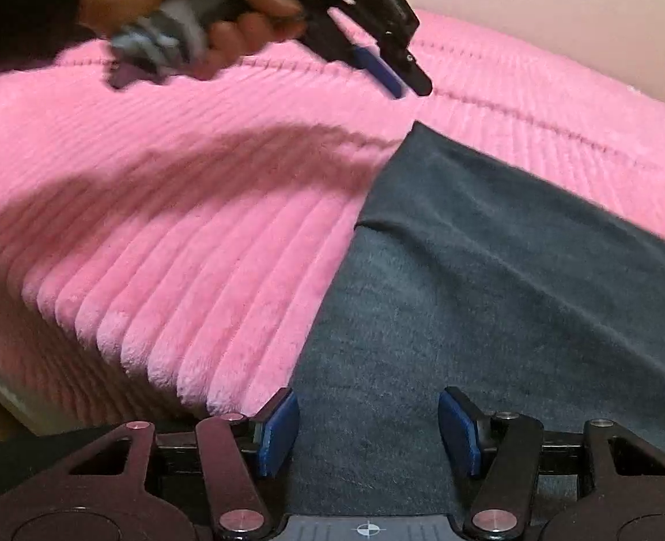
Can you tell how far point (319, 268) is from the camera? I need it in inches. About 8.5 inches
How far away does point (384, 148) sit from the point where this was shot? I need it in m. About 0.322 meters
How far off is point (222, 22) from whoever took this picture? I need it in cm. About 21.8 centimeters
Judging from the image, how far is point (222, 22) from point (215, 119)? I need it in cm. About 11.5 centimeters
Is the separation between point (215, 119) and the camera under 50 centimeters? Yes
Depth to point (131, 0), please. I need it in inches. About 7.1 inches
